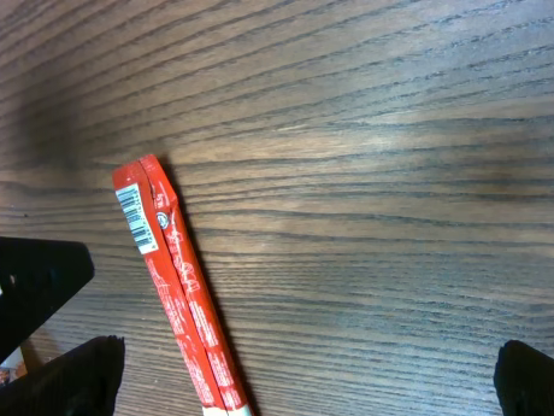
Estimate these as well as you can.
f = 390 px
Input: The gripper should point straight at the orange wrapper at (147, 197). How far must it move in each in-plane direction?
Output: 2.9 inches to the left and 0.2 inches up
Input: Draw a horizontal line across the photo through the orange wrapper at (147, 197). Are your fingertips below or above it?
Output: below
